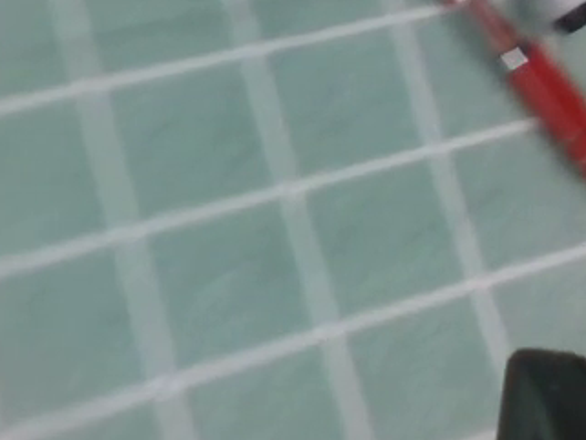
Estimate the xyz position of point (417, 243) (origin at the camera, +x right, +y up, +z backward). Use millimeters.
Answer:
(34, -6, -311)

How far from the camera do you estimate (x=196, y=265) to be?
287mm

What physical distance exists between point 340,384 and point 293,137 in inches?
2.66

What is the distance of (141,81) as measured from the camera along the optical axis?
29.2 cm

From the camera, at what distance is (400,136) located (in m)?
0.317

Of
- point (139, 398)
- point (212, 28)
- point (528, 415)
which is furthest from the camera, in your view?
point (212, 28)

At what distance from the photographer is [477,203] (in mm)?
321

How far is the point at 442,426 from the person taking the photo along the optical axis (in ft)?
0.992

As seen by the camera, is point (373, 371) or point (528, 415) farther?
point (373, 371)

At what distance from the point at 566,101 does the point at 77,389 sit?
0.526 ft

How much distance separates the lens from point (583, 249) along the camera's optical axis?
13.02 inches

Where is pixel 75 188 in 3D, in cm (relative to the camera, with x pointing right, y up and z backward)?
(-5.5, 0.8, -27.9)

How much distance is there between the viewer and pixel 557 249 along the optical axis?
32.7cm

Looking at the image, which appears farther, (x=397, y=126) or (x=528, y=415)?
(x=397, y=126)

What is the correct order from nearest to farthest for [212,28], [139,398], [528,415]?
[528,415], [139,398], [212,28]

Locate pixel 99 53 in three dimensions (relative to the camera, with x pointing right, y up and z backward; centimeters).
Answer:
(-5.1, 4.4, -28.9)

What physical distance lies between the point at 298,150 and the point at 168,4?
5.4 cm

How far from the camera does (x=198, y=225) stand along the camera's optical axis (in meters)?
0.289

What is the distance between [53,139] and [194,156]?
0.038 meters

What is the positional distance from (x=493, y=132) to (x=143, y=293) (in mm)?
116

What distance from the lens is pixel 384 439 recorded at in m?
0.295

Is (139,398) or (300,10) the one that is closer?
(139,398)
